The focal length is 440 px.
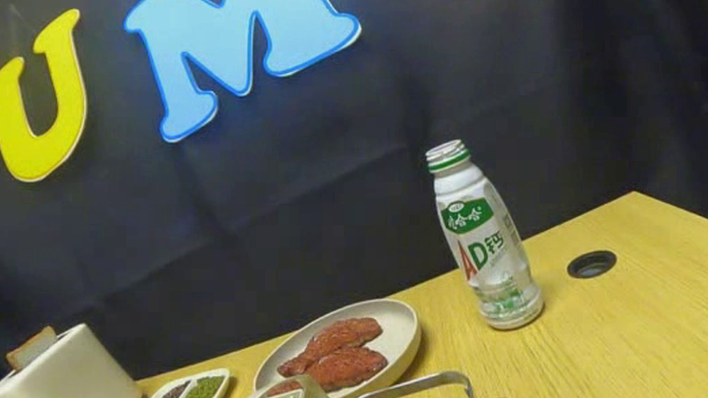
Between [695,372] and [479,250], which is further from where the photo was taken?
[479,250]

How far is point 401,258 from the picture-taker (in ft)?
2.110

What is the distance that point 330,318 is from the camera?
56.8cm

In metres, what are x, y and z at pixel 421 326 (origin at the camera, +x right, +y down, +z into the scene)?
(0.069, 0.156, 0.453)

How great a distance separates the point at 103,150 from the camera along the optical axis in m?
0.689

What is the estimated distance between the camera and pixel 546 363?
11.64 inches

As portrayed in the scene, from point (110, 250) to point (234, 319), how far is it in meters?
0.267

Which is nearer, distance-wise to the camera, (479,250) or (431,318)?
(479,250)

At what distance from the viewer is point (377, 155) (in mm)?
629

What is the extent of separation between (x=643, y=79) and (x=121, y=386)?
0.974 m

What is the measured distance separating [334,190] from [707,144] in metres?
0.596

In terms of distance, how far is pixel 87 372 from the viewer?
1.713ft

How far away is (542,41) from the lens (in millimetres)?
570

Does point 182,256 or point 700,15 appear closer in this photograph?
point 700,15

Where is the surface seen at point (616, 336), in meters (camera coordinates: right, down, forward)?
(0.197, 0.120, 0.282)

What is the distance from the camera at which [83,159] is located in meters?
0.695

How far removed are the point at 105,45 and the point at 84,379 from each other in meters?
0.621

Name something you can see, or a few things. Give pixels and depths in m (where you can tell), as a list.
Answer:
- small divided dish [185, 394]: 0.524 m
- oval plate [392, 330]: 0.460 m
- plastic bottle [485, 237]: 0.359 m
- white box [65, 383]
